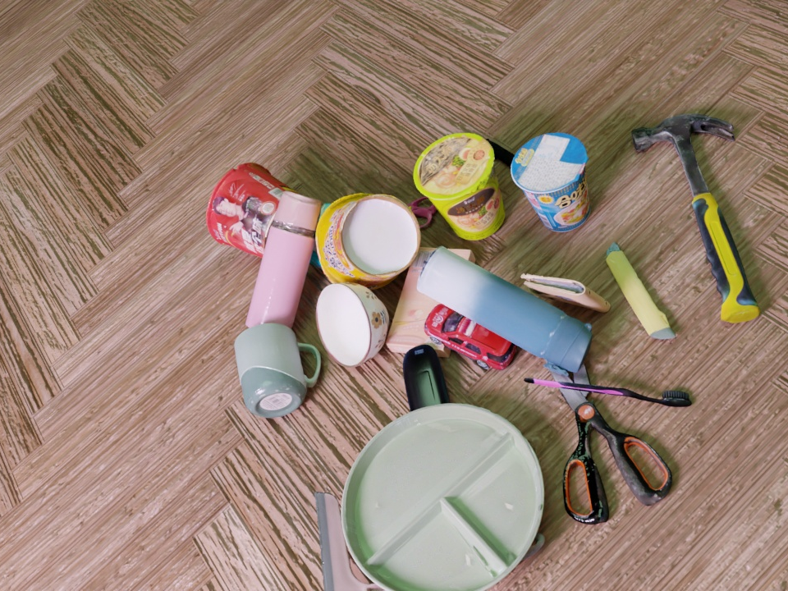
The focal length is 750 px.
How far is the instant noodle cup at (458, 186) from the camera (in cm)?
103.6
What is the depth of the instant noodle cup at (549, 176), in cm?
99.7
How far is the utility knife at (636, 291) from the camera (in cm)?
93.5
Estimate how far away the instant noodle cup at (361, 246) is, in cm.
101.5
